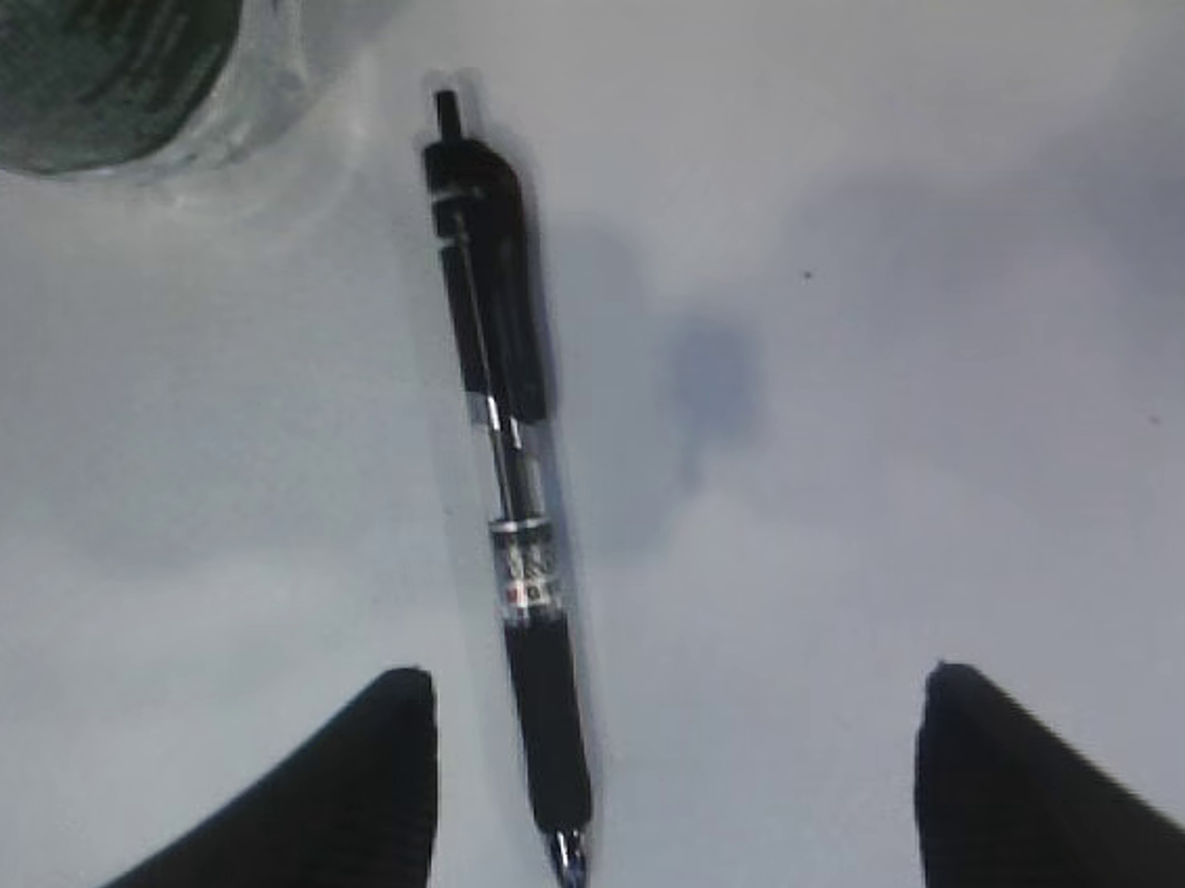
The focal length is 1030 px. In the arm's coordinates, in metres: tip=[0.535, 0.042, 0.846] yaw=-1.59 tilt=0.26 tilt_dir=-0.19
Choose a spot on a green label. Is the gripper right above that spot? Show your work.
Green label: at (95, 78)
Going straight down, the gripper lands at: (656, 596)
Offset right in the image: about -0.074 m
Offset up in the image: about 0.079 m
Image right, in the arm's axes = (cos(yaw), sin(yaw)) = (cos(-1.59), sin(-1.59)) = (-0.019, -1.000)
Image up, in the arm's axes = (-sin(yaw), cos(yaw)) = (1.000, -0.019)
Move = offset right * image right + offset up * image up = -0.074 * (-0.019, -1.000) + 0.079 * (1.000, -0.019) = (0.080, 0.072) m
Goal = tip + move = (0.535, 0.042) + (0.080, 0.072) = (0.615, 0.114) m
Length of the move = sqrt(0.080^2 + 0.072^2) = 0.108 m
Lined up (within 0.02 m)? 0.108 >= 0.02, so no
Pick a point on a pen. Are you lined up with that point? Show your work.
Pen: at (472, 183)
Going straight down, the gripper lands at: (656, 596)
Offset right in the image: about -0.032 m
Offset up in the image: about 0.073 m
Image right, in the arm's axes = (cos(yaw), sin(yaw)) = (cos(-1.59), sin(-1.59)) = (-0.019, -1.000)
Image up, in the arm's axes = (-sin(yaw), cos(yaw)) = (1.000, -0.019)
Move = offset right * image right + offset up * image up = -0.032 * (-0.019, -1.000) + 0.073 * (1.000, -0.019) = (0.074, 0.031) m
Goal = tip + move = (0.535, 0.042) + (0.074, 0.031) = (0.609, 0.073) m
Length of the move = sqrt(0.074^2 + 0.031^2) = 0.080 m
Lined up (within 0.02 m)? 0.080 >= 0.02, so no
